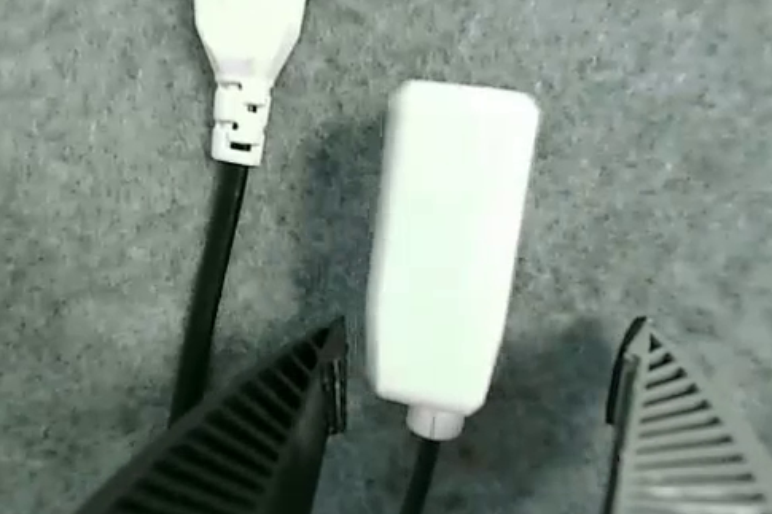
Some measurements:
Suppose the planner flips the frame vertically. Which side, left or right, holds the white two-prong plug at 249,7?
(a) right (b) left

b

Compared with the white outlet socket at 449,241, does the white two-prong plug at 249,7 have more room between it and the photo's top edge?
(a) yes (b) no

b

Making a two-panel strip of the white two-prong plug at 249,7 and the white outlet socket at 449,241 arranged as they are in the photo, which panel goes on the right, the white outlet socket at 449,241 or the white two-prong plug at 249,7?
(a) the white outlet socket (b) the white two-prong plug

a

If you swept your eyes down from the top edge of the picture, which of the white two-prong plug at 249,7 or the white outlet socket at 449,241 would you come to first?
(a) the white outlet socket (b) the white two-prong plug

b

